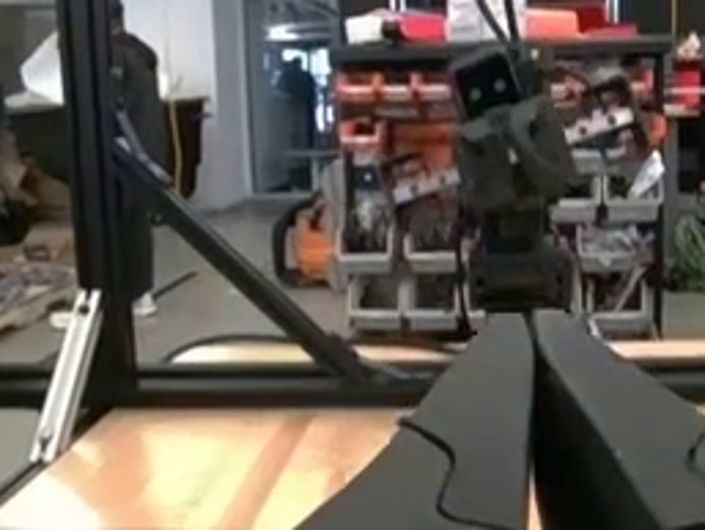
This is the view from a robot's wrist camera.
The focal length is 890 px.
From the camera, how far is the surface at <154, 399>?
81 cm
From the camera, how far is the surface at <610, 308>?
226 cm
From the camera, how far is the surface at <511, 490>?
6 cm
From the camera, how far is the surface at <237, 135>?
542 cm
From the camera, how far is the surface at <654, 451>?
7 cm
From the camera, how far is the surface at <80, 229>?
78 cm
